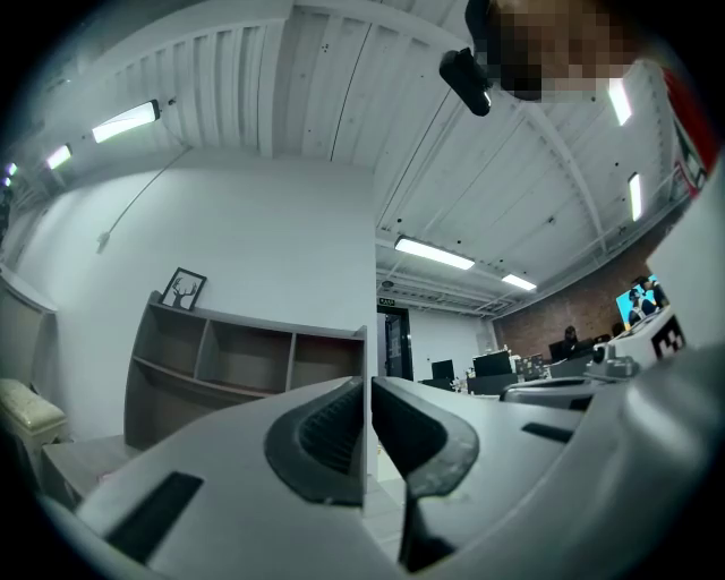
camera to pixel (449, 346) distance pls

about 374.8 centimeters

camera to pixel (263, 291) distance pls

about 69.0 centimeters

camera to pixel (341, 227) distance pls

about 100.8 centimeters

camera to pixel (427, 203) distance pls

about 176.3 centimeters

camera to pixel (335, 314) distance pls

about 74.8 centimeters

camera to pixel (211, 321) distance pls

about 45.4 centimeters

